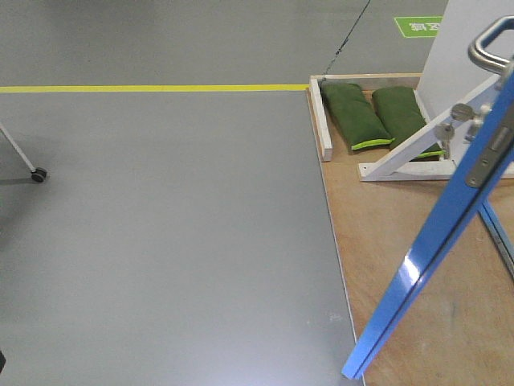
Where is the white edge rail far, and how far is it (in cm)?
(367, 81), 206.9 cm
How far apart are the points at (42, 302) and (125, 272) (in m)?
0.283
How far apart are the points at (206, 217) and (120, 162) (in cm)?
52.3
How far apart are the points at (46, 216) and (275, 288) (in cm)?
97.8
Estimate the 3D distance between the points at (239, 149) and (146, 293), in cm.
77.9
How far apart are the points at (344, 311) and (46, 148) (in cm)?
151.8
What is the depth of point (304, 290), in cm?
138.4
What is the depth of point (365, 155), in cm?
178.1
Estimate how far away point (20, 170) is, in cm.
176.3
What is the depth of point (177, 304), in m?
1.355
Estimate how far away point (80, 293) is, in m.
1.399
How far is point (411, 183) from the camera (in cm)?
167.5
